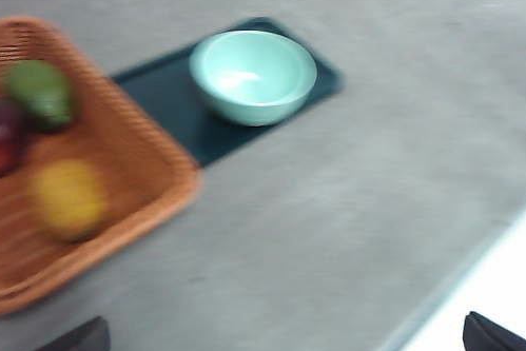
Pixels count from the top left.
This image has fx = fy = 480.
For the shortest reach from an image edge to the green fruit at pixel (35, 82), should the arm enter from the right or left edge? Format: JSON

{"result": "left"}

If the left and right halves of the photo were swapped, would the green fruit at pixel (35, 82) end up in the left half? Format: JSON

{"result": "no"}

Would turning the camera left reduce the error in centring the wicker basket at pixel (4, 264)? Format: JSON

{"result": "yes"}

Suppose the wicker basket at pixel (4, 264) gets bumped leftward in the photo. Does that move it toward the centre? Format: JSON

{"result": "no"}

